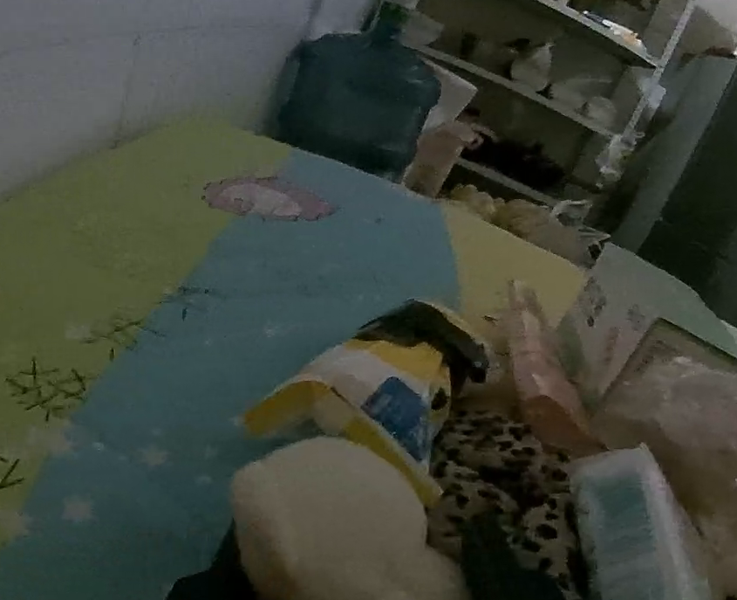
**Question:** Is the distance from the camera to the point at <121, 112> greater than the distance to the point at <3, 207>? Reply YES or NO.
**Answer:** YES

**Question:** Less than 16cm from the camera: is that where the point at <322, 201> is? Reply YES or NO.
**Answer:** NO

**Question:** How far is the point at <701, 500> from me, looking through this camera (centimetres)? Digits only.
**Answer:** 13.8

